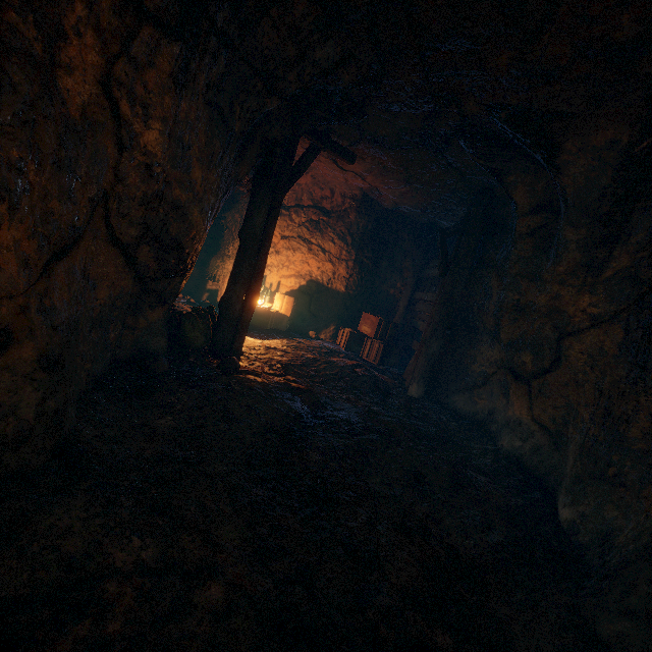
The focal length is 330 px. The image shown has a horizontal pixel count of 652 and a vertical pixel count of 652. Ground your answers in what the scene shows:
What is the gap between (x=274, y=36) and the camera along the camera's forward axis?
143 inches

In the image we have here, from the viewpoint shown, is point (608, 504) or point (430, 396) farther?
point (430, 396)

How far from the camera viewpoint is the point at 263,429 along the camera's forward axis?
11.9ft

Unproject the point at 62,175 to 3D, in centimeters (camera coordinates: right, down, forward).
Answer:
(-176, -100, 218)

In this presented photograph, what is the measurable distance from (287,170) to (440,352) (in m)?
5.20

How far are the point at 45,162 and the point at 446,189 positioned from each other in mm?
7301

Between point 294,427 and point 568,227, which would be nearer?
point 294,427

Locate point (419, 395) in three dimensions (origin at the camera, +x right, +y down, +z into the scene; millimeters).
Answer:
(2021, 1513, 7066)

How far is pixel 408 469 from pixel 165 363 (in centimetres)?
344

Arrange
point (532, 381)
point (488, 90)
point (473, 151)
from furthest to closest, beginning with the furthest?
point (473, 151) → point (532, 381) → point (488, 90)

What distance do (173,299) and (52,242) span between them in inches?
97.6

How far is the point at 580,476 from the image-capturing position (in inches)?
144

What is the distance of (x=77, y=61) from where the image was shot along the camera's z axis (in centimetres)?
202

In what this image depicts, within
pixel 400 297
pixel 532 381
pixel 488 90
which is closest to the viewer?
pixel 488 90

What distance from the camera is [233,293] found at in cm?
547

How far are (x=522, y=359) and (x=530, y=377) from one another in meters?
0.35

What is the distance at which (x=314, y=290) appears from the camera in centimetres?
1062

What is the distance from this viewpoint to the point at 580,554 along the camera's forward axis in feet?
10.2

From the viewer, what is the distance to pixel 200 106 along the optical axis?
344 cm

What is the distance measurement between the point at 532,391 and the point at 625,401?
4.44ft

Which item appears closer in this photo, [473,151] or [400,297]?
[473,151]

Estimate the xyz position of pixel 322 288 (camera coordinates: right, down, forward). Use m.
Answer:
(-0.12, -1.20, 10.53)

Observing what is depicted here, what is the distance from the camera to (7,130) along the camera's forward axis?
1.68 m
